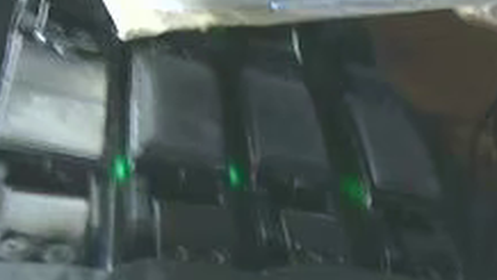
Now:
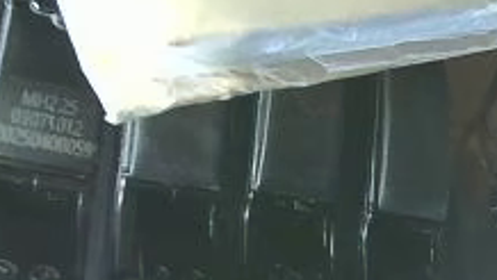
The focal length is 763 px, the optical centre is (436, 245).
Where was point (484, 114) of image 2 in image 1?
[494, 111]
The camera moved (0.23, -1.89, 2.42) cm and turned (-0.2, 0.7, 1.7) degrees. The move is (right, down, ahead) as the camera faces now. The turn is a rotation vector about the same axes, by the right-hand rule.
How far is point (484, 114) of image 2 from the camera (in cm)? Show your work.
Same point in image 1: (494, 111)
Lens distortion: small
Without the rotation = (494, 111) rotated by (0.2, -0.7, -1.7) degrees = (481, 107)
Disparity in y = 107 - 114 = -7 px, too small to triangulate
Estimated depth ≈ 87.2 cm
